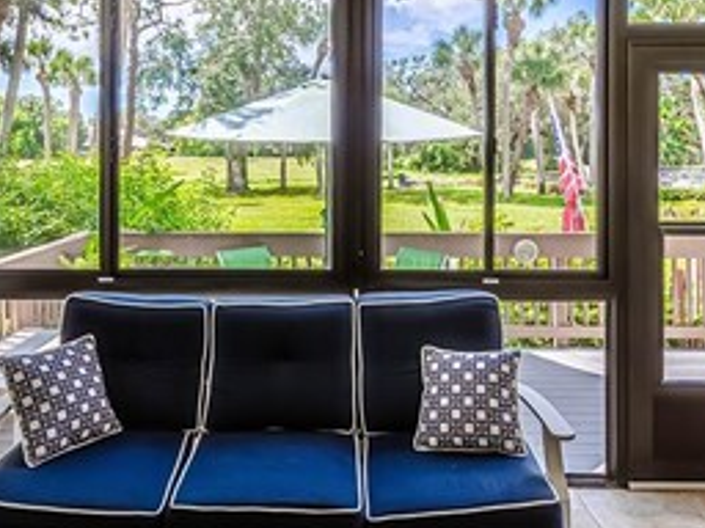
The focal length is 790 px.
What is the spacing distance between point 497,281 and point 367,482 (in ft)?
4.34

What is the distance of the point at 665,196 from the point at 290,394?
194 cm

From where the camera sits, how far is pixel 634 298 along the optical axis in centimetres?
372

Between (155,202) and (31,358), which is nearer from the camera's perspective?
(31,358)

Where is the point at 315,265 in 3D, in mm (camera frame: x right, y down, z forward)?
(-179, -8, 3692)

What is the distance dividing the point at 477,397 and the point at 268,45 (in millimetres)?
1794

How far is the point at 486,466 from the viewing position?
274cm

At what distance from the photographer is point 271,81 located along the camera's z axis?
353 cm

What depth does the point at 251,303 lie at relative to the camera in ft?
10.3

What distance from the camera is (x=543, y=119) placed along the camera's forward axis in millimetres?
3627

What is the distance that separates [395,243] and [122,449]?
1.52 meters

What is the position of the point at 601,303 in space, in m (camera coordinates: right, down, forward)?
(1.14, 0.16, 3.77)

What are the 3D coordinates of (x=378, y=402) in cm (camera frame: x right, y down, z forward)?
(9, 51, 309)

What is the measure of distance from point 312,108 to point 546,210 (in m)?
1.17

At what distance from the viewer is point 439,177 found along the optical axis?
3.64 metres

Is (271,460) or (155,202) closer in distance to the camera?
(271,460)

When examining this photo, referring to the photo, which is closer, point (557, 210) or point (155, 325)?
point (155, 325)

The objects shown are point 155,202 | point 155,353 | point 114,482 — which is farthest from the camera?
point 155,202

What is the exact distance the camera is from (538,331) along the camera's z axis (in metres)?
3.85

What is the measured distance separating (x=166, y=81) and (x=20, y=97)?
2.22ft

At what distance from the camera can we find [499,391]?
112 inches

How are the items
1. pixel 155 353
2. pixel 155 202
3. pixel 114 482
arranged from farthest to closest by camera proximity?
pixel 155 202, pixel 155 353, pixel 114 482

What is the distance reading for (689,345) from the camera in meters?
3.80
